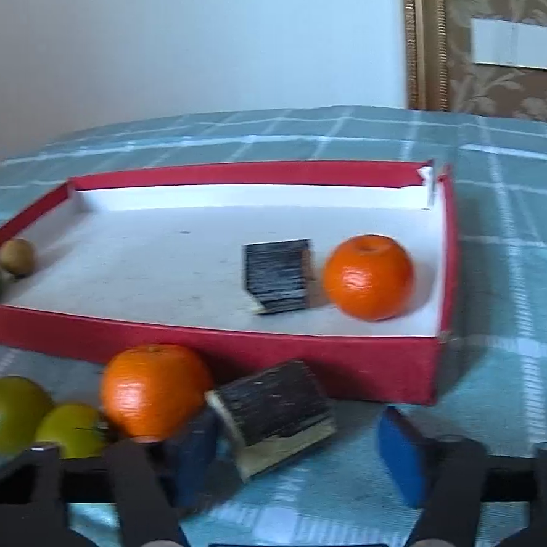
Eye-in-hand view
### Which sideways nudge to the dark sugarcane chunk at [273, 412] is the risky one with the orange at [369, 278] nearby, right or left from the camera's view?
right

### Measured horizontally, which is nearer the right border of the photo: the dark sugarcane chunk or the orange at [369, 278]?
the orange

